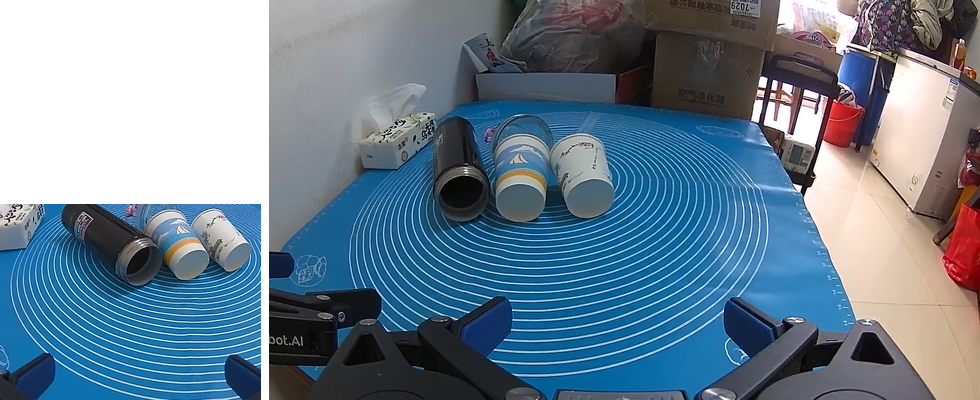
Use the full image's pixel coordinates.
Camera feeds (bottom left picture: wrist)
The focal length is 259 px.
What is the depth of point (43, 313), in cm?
28.9
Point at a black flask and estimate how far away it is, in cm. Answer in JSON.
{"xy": [111, 238], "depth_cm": 31.0}
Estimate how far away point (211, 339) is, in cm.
26.0
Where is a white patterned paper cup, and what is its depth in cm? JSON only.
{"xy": [222, 244], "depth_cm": 32.6}
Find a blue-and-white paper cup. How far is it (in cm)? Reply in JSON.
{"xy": [177, 249], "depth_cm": 31.0}
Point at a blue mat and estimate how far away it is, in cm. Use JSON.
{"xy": [175, 332], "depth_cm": 26.9}
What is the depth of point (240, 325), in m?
0.274
